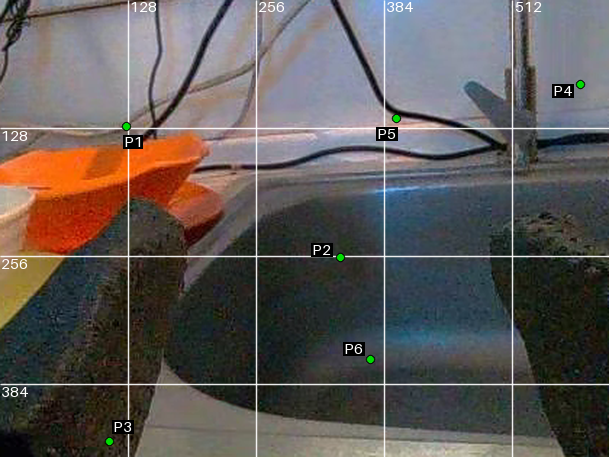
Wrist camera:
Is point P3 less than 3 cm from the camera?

No.

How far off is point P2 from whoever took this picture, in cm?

53.7

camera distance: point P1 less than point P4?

No.

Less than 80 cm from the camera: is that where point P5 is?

Yes.

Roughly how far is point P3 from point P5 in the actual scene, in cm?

56.5

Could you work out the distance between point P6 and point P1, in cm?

36.9

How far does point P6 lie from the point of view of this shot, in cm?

55.1

